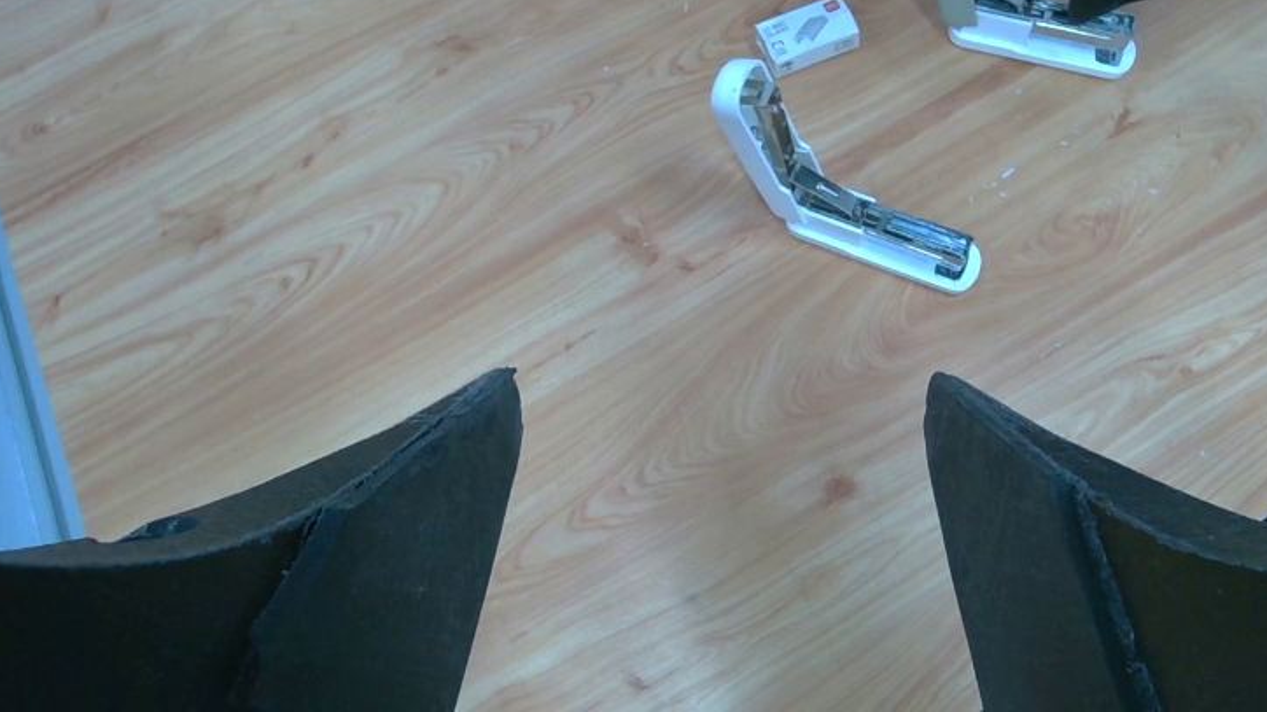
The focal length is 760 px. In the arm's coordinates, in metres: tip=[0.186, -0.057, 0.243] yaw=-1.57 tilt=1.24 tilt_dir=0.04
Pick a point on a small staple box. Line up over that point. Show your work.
Small staple box: at (809, 34)
Spot straight below the gripper: (763, 499)
Gap right in the image ≈ 0.028 m
Gap up in the image ≈ 0.261 m
Image right, in the arm's axes = (cos(yaw), sin(yaw)) = (cos(-1.57), sin(-1.57)) = (0.001, -1.000)
Image up, in the arm's axes = (-sin(yaw), cos(yaw)) = (1.000, 0.001)
Move = gap right × image right + gap up × image up = 0.028 × (0.001, -1.000) + 0.261 × (1.000, 0.001) = (0.261, -0.028) m
New position = tip + move = (0.186, -0.057) + (0.261, -0.028) = (0.447, -0.085) m
Distance to move = √(0.261² + (-0.028)²) = 0.262 m
Lined up before moving (within 0.02 m)? 0.262 ≥ 0.02, so no
